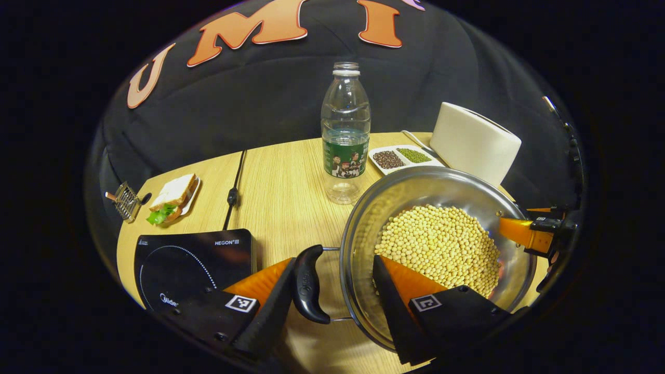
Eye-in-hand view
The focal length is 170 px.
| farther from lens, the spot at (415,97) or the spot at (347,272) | the spot at (415,97) |
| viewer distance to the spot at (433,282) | 0.08 m |
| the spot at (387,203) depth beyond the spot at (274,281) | 0.10 m |
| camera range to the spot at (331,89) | 0.15 m |
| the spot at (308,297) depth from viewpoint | 0.09 m |
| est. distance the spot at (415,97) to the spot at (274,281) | 0.61 m |
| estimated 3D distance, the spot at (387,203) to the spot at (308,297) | 0.15 m |
